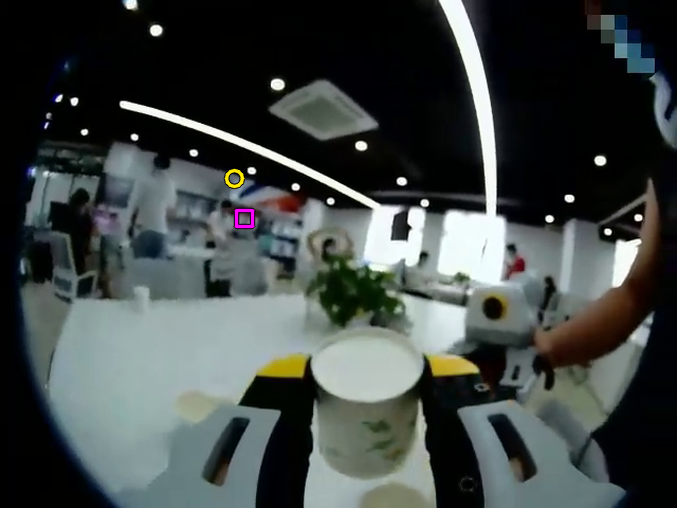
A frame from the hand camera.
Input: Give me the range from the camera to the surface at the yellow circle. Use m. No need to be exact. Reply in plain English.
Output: Relative to the camera, the surface at the yellow circle sits at a depth of 4.5 m.
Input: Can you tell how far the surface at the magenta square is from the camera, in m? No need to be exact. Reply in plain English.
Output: The distance from the camera to the surface at the magenta square comes out to 4.8 m.
